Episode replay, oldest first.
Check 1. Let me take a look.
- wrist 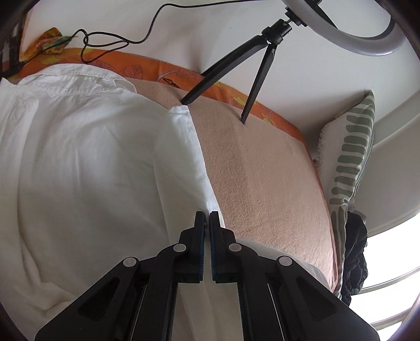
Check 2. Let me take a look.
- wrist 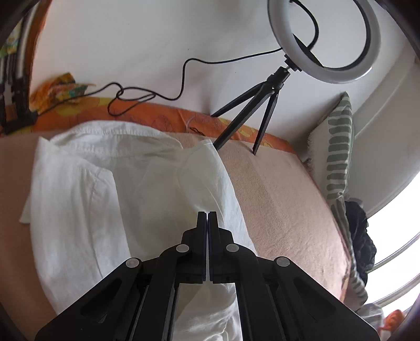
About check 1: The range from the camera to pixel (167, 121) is sixteen centimetres.
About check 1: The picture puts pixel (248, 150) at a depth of twenty-six centimetres.
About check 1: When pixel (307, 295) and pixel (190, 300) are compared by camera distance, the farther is pixel (190, 300).
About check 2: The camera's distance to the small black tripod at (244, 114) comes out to twenty-six centimetres.
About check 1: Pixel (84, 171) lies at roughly eleven centimetres from the camera.
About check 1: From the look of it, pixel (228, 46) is twenty-three centimetres from the camera.
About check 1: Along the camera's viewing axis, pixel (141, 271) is six centimetres out.
